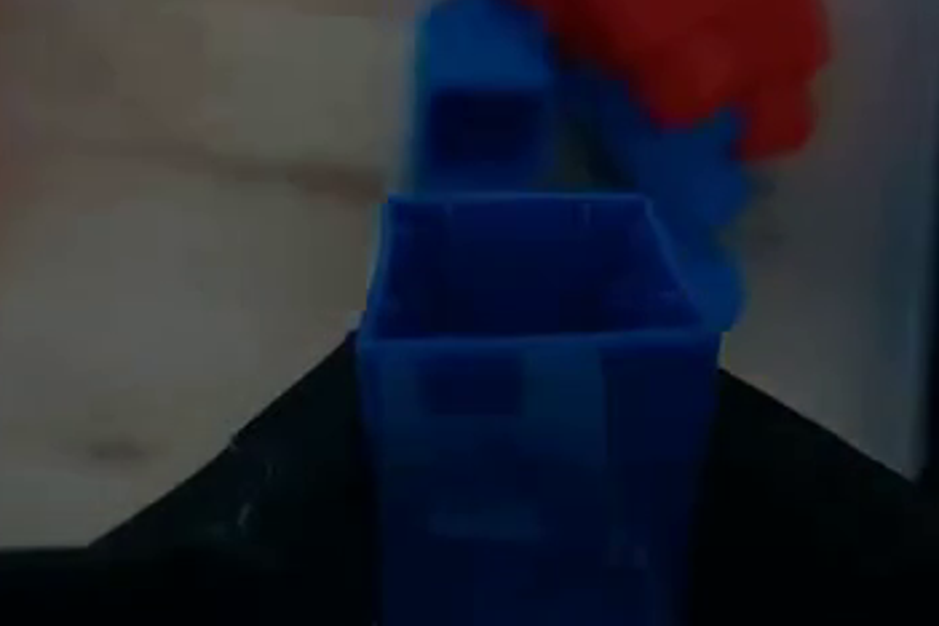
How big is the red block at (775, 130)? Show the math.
True span ≈ 1.9 cm
Edges: (775, 86), (775, 156)
Span in pixels = 156 − 86 = 70 px
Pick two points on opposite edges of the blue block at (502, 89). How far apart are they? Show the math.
True span ≈ 3.3 cm
Edges: (415, 89), (552, 89)
Span in pixels = 552 − 415 = 137 px
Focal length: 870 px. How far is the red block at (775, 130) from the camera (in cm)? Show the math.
Distance from the camera = focal length × true span ÷ span in pixels = 870 × 1.9 ÷ 70 = 23.6 cm
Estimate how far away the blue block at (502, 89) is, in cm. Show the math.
Distance from the camera = focal length × true span ÷ span in pixels = 870 × 3.3 ÷ 137 = 21.0 cm
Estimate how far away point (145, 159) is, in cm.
25.2
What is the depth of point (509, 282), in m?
0.106
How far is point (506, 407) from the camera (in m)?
0.076
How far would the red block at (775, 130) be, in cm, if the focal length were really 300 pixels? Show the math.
Distance from the camera = focal length × true span ÷ span in pixels = 300 × 1.9 ÷ 70 = 8.1 cm
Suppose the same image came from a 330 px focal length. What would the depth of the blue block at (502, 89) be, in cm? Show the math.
Distance from the camera = focal length × true span ÷ span in pixels = 330 × 3.3 ÷ 137 = 7.9 cm
